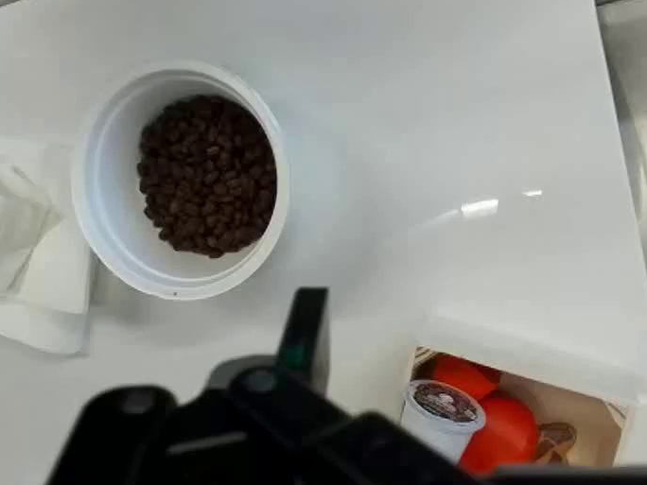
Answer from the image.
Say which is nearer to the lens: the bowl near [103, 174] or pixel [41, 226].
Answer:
the bowl near [103, 174]
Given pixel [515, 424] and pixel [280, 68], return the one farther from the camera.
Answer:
pixel [280, 68]
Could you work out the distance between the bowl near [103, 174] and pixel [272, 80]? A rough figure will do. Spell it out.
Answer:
thirteen centimetres
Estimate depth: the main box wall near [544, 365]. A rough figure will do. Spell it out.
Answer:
forty-four centimetres
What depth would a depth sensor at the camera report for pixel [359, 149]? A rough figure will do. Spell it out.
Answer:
forty-seven centimetres
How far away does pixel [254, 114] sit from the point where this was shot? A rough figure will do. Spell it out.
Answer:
forty-three centimetres
